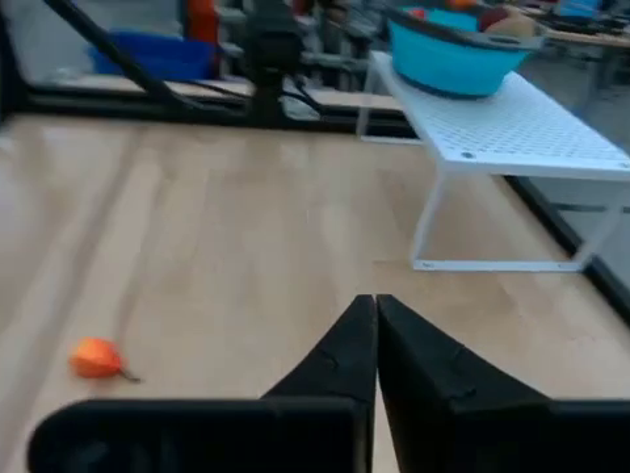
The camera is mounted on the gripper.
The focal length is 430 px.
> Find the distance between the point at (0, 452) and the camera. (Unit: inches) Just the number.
10.9
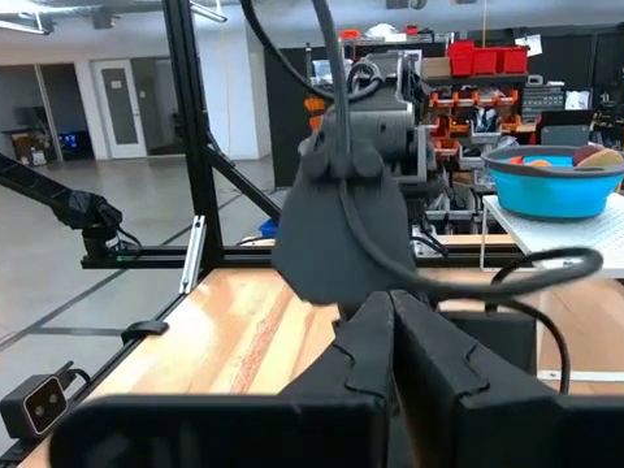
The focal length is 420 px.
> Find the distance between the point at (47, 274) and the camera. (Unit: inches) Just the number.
124.2
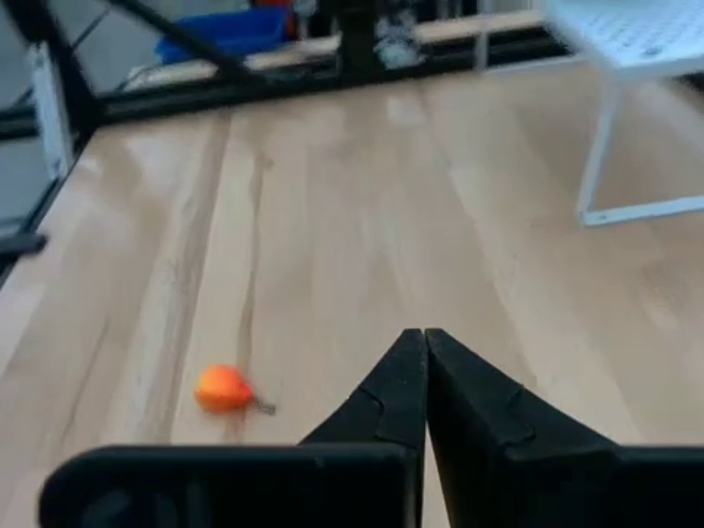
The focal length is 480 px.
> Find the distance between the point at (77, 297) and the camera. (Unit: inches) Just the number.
16.2
